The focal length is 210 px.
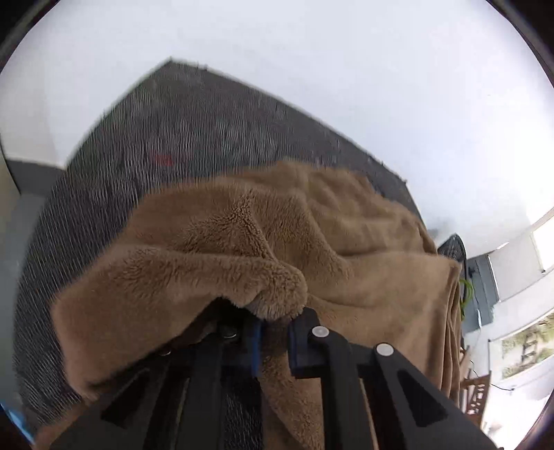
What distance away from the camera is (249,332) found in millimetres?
80

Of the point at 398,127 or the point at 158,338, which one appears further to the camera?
the point at 398,127

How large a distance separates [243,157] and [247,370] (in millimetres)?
219

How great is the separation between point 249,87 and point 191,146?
250mm

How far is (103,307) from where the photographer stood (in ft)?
0.21

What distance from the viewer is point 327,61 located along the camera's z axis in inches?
12.22

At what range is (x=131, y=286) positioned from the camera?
7.3 centimetres

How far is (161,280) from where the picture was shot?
7.9 centimetres

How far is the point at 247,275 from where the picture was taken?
0.295ft

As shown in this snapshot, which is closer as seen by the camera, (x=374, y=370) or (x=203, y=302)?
(x=374, y=370)

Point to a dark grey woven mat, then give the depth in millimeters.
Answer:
[180,131], 199 millimeters

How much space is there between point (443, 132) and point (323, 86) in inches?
15.27

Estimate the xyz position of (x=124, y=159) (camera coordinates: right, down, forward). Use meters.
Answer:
(-0.138, -0.068, 0.149)

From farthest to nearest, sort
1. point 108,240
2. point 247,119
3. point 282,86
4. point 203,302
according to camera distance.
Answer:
point 282,86 > point 247,119 > point 108,240 > point 203,302

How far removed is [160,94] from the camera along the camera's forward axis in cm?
20.8

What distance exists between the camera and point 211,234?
0.11 metres

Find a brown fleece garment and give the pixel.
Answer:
[312,234]

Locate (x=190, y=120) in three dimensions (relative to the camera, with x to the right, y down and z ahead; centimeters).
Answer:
(-10.2, -13.5, 21.5)

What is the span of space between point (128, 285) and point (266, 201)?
11.0cm
